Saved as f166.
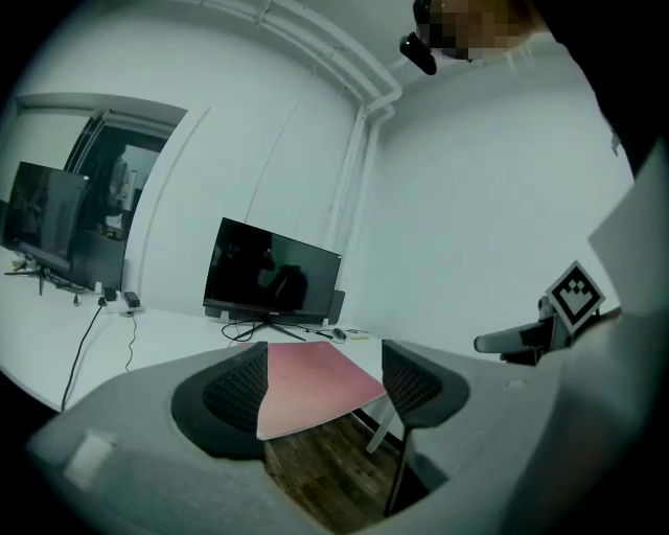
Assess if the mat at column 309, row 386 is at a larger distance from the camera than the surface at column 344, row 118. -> No.
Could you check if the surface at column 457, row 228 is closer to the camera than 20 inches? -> No.
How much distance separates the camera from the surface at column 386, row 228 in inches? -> Around 49 inches.
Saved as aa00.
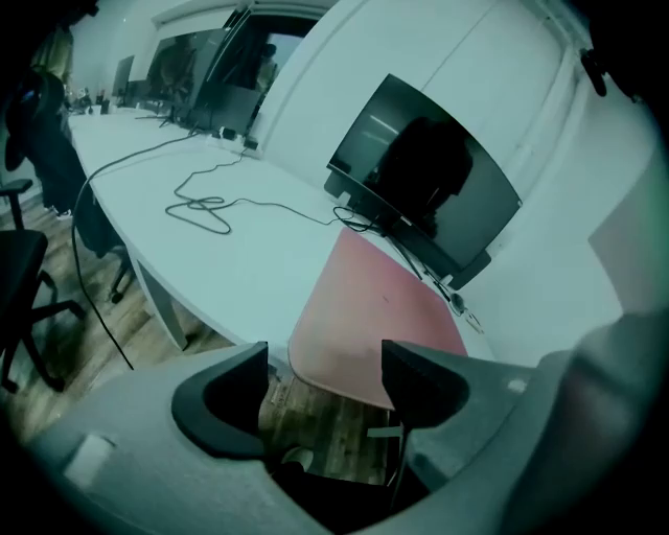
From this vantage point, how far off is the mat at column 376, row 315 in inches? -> Around 9 inches.
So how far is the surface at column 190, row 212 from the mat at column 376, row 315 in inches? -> Around 12 inches.
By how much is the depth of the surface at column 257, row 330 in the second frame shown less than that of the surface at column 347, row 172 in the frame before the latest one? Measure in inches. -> 39 inches.
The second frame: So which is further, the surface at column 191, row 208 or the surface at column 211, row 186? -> The surface at column 211, row 186.
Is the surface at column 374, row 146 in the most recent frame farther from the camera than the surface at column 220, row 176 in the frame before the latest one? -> No.
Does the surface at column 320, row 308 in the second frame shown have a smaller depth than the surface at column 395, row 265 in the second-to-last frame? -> Yes.
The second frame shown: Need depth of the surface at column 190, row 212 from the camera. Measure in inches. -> Around 7 inches.
